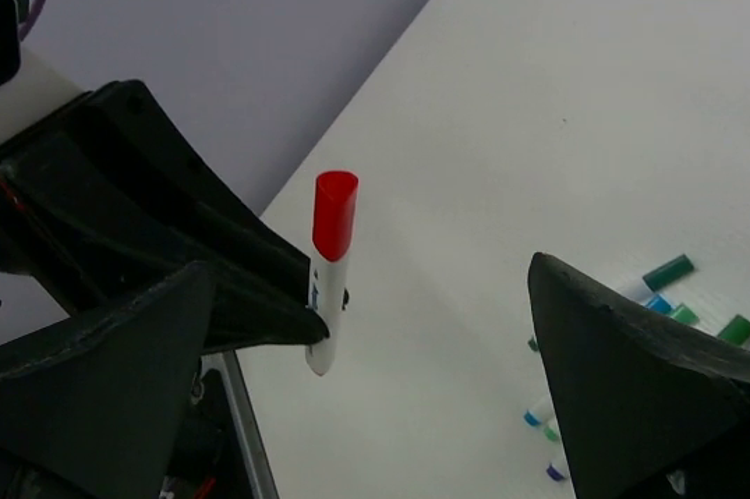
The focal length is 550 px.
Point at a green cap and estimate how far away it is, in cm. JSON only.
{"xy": [679, 266], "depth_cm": 35.1}
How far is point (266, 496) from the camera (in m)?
0.506
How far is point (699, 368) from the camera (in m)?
0.072
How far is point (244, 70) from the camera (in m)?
0.716
